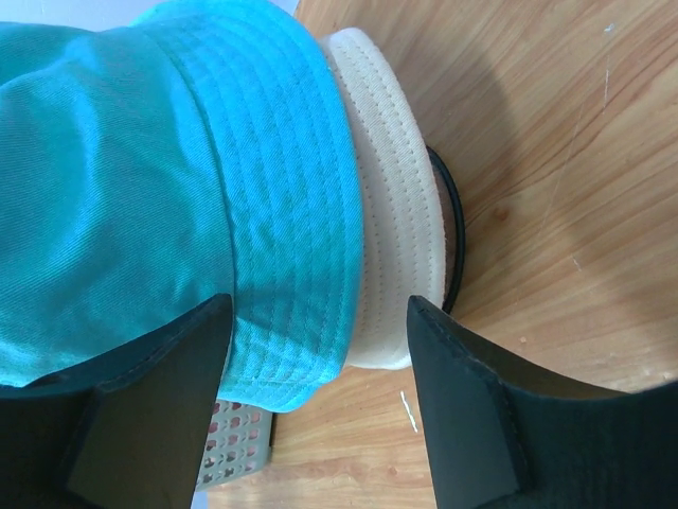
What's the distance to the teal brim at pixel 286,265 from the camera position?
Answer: 0.147 m
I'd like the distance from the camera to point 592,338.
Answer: 0.158 m
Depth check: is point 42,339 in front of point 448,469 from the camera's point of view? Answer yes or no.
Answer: no
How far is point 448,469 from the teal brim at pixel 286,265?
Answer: 0.081 m
